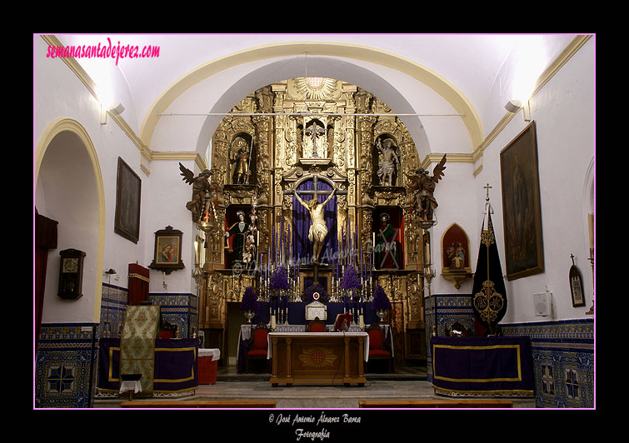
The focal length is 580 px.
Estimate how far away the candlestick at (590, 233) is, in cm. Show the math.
Endpoints: (590, 213), (591, 249)
Physical size ~ 38.9 cm
Size in the image = sqrt((591 - 590)**2 + (249 - 213)**2) = 36 px
Depth = focal length * physical size / size in the image = 580 * 38.9 / 36 = 626.7 cm
